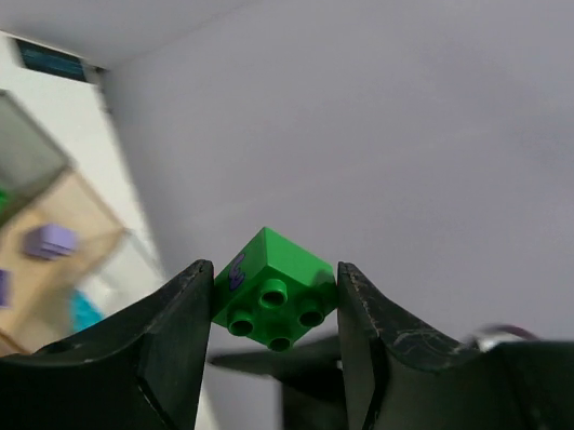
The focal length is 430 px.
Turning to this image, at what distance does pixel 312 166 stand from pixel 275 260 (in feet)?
1.430

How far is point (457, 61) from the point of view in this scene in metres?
0.493

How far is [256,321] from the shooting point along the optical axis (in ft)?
0.433

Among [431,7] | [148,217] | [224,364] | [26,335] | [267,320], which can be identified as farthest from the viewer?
[148,217]

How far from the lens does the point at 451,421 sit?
0.161ft

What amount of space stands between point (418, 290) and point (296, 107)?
0.927 ft

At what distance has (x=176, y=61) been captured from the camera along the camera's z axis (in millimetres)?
585

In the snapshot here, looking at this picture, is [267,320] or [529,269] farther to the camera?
[529,269]

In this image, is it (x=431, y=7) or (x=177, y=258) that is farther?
(x=177, y=258)

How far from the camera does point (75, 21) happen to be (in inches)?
18.45

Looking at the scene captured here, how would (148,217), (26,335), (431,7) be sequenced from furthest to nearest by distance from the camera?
(148,217), (431,7), (26,335)

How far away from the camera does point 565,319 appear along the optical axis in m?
0.496

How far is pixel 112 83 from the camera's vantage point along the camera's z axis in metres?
0.611

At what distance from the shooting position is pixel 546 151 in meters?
0.480

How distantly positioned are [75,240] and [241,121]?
0.878 ft

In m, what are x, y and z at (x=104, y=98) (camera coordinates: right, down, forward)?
(-0.254, -0.162, 0.593)

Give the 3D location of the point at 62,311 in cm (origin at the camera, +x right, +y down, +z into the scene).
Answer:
(-18.9, 8.1, 35.4)

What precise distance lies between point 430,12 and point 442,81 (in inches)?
3.17

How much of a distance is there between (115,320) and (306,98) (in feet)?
1.609

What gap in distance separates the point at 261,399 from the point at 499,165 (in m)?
0.453

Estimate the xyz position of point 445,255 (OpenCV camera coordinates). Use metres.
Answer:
(0.198, 0.051, 0.526)

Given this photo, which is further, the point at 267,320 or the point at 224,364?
the point at 224,364

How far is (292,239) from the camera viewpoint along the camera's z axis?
57.5cm
